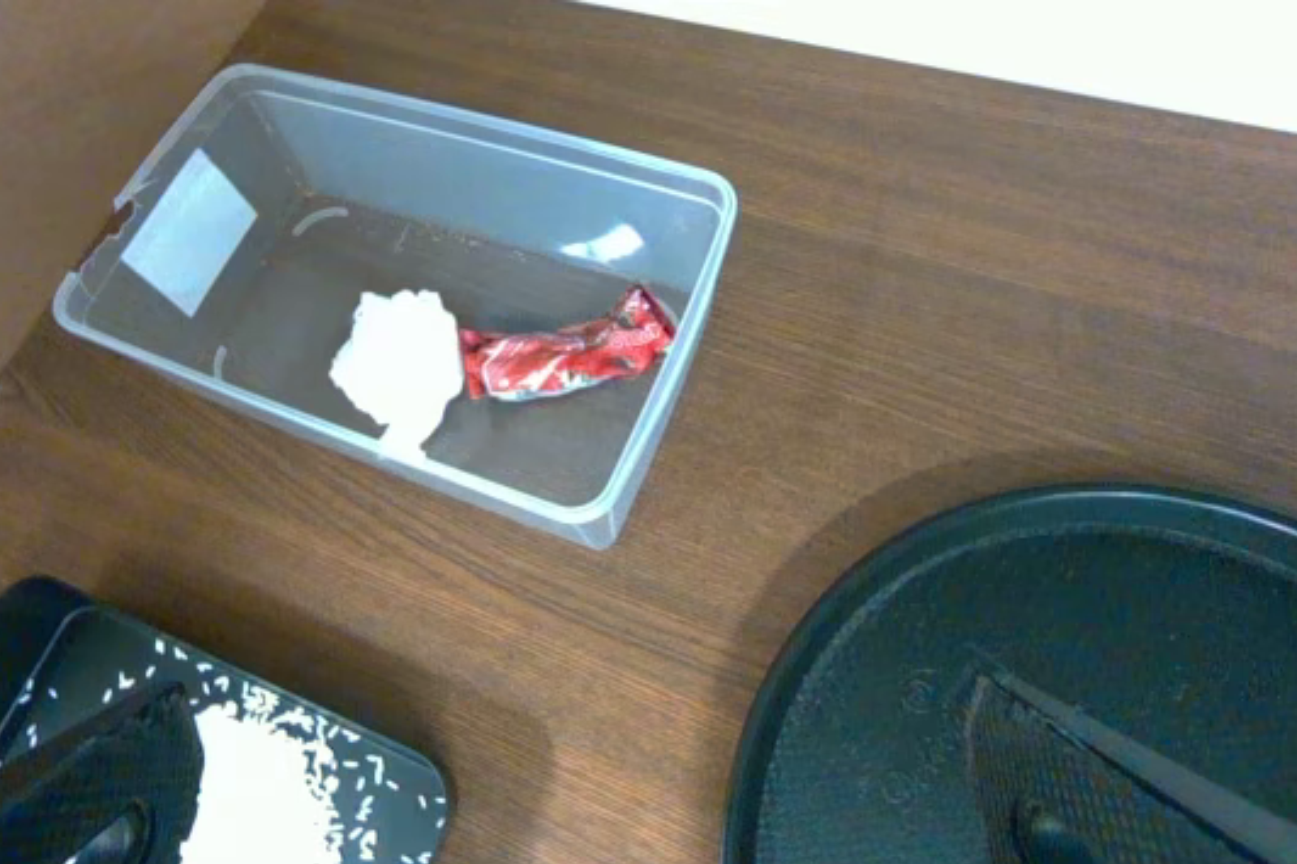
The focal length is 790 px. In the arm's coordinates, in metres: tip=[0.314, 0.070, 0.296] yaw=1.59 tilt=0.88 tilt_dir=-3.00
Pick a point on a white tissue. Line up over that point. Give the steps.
White tissue: pixel (400, 356)
Spot straight below the gripper: (672, 771)
Gap right in the image ≈ -0.145 m
Gap up in the image ≈ 0.213 m
Image right, in the arm's axes = (cos(yaw), sin(yaw)) = (cos(1.59), sin(1.59)) = (-0.019, 1.000)
Image up, in the arm's axes = (-sin(yaw), cos(yaw)) = (-1.000, -0.019)
Move = gap right × image right + gap up × image up = -0.145 × (-0.019, 1.000) + 0.213 × (-1.000, -0.019) = (-0.210, -0.149) m
Target = tip + move = (0.314, 0.070) + (-0.210, -0.149) = (0.104, -0.079) m
Length of the move = √((-0.210)² + (-0.149)²) = 0.257 m
Lined up before the move (within 0.02 m)? 0.257 ≥ 0.02, so no
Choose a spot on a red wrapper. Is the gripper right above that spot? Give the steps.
Red wrapper: pixel (546, 363)
Spot straight below the gripper: (672, 771)
Gap right in the image ≈ -0.062 m
Gap up in the image ≈ 0.204 m
Image right, in the arm's axes = (cos(yaw), sin(yaw)) = (cos(1.59), sin(1.59)) = (-0.019, 1.000)
Image up, in the arm's axes = (-sin(yaw), cos(yaw)) = (-1.000, -0.019)
Move = gap right × image right + gap up × image up = -0.062 × (-0.019, 1.000) + 0.204 × (-1.000, -0.019) = (-0.203, -0.066) m
Target = tip + move = (0.314, 0.070) + (-0.203, -0.066) = (0.111, 0.004) m
Length of the move = √((-0.203)² + (-0.066)²) = 0.213 m
Lined up (within 0.02 m)? 0.213 ≥ 0.02, so no
